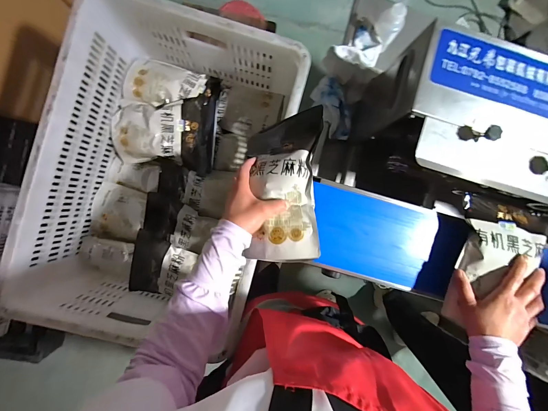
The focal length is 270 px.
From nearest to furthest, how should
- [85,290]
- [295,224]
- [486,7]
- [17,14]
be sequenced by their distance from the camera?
1. [295,224]
2. [85,290]
3. [17,14]
4. [486,7]

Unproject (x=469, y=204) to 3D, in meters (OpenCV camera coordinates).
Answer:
(0.325, -0.002, 0.449)

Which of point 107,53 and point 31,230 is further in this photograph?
point 107,53

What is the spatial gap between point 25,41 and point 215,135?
2.376 ft

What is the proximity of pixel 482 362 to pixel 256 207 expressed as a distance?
38.9cm

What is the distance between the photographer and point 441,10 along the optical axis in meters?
1.291

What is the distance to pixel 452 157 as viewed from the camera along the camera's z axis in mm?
369

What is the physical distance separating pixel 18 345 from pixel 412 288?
4.741ft

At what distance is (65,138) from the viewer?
51.1 cm

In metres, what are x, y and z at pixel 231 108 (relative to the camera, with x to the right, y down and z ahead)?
(-0.101, -0.231, 0.644)

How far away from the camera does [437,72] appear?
14.22 inches

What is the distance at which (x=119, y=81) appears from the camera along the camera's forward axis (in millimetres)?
621

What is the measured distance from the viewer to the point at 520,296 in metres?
0.404

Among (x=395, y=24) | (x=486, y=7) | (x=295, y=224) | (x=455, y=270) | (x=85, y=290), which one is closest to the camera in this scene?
(x=295, y=224)

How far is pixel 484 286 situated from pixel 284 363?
14.70 inches

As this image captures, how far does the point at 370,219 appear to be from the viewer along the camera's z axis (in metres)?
0.513

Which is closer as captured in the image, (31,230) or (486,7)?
(31,230)

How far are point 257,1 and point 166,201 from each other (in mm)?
1126

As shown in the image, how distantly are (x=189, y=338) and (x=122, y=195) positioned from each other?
1.503 feet

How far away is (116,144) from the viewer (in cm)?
65.3

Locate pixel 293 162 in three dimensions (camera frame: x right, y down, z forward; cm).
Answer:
(3.0, -6.6, 41.0)

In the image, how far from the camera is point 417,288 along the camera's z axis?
48.0cm

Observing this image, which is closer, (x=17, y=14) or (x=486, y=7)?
(x=17, y=14)
